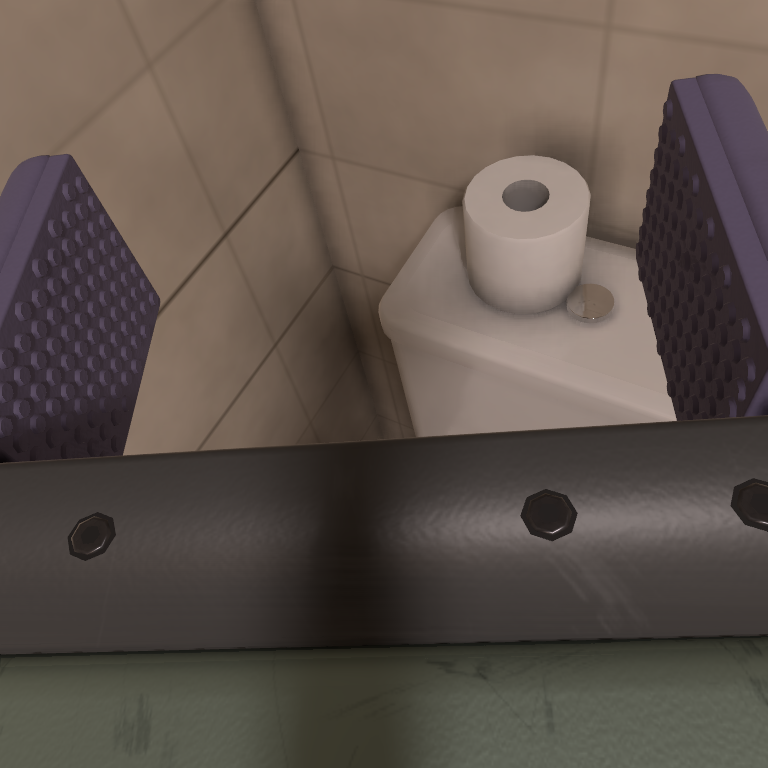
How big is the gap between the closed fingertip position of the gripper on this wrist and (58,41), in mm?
521

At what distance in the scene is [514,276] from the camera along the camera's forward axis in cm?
61.7

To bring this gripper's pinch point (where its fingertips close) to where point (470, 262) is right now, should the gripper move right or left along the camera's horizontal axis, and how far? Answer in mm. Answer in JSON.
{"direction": "right", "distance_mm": 81}

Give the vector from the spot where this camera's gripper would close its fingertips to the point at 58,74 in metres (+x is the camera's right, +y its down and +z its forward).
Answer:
(-0.244, -0.203, 0.413)

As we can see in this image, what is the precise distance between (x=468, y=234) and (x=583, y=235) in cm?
9.8

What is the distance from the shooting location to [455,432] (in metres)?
0.81

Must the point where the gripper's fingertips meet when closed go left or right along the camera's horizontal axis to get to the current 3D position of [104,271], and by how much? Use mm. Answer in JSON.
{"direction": "left", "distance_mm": 47}

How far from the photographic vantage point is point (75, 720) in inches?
2.30

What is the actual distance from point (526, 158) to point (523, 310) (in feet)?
0.44

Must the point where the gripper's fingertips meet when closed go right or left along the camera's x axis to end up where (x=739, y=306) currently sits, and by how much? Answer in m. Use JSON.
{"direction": "right", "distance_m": 0.044}

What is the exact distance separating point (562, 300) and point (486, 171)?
135 millimetres

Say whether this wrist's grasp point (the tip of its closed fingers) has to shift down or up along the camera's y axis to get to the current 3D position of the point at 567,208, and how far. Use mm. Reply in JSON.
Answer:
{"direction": "up", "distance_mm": 114}

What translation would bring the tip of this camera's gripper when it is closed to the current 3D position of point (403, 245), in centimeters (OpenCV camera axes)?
(2.6, -14.0, 75.8)

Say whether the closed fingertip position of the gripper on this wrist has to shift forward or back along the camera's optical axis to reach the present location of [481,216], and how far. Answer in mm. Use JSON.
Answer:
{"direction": "forward", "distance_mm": 476}

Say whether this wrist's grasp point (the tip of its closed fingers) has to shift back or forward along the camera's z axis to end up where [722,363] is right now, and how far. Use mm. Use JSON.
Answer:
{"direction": "back", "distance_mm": 37}

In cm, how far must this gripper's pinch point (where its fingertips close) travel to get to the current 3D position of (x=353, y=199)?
76.1

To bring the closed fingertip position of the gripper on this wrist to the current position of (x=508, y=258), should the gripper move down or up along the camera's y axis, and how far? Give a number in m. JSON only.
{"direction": "up", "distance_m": 0.074}

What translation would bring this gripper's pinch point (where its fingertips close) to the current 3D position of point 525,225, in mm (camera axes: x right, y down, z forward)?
(119, -99, 462)

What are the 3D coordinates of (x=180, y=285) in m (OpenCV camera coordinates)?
(-0.210, -0.102, 0.738)

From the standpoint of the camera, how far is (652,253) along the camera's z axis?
12.1 cm
